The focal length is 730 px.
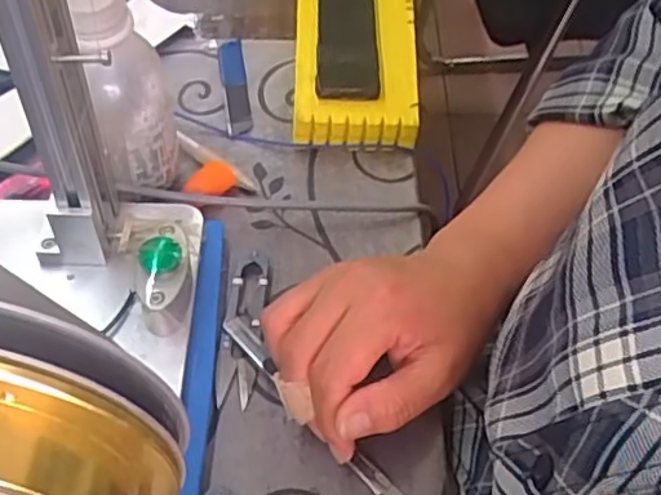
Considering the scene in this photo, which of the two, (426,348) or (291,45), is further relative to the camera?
(291,45)

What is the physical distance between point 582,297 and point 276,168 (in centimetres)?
26.8

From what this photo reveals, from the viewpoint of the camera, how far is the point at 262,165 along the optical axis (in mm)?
494

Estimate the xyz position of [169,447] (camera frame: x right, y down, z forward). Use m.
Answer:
(-0.044, 0.055, 0.193)

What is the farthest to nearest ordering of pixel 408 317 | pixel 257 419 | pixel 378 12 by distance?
1. pixel 378 12
2. pixel 257 419
3. pixel 408 317

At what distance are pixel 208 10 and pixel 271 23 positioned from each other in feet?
0.171

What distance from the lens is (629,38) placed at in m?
0.424

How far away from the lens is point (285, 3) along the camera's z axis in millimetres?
597

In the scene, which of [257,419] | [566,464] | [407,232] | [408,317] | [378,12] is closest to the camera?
[566,464]

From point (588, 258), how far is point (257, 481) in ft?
0.607

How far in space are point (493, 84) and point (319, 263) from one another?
112.3 centimetres

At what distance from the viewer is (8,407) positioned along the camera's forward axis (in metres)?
0.167

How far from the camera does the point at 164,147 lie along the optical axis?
1.447 feet

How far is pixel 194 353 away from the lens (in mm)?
384

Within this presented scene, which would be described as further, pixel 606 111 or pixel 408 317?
pixel 606 111

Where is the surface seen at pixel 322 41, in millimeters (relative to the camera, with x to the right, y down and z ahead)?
(-8, -136, 517)

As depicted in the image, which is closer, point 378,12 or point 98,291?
point 98,291

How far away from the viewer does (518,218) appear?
1.312ft

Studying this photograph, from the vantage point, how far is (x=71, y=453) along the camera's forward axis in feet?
0.566

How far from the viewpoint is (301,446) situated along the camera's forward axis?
0.367 m

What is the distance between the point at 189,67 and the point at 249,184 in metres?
0.131

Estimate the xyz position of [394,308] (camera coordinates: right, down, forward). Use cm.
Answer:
(2.8, 2.9, 33.9)

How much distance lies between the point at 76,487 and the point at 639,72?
0.358m
